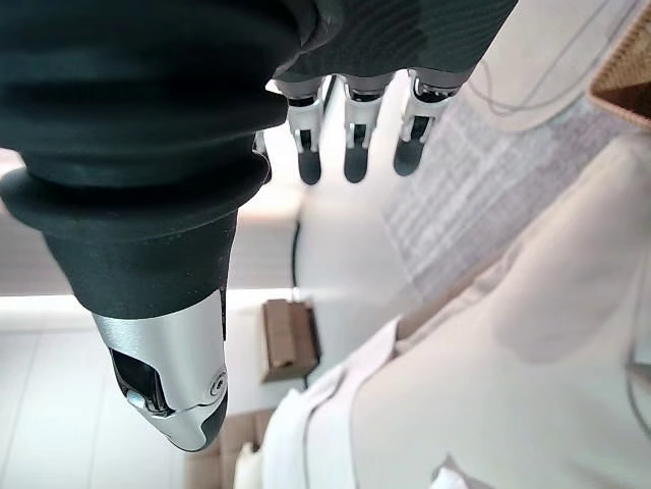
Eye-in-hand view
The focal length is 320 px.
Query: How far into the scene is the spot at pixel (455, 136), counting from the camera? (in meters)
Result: 0.987 meters.
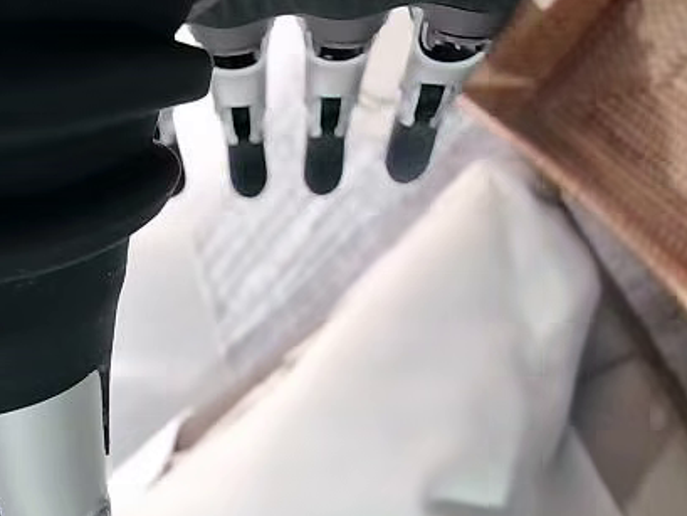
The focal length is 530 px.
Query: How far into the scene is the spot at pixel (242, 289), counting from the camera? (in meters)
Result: 1.138 meters.
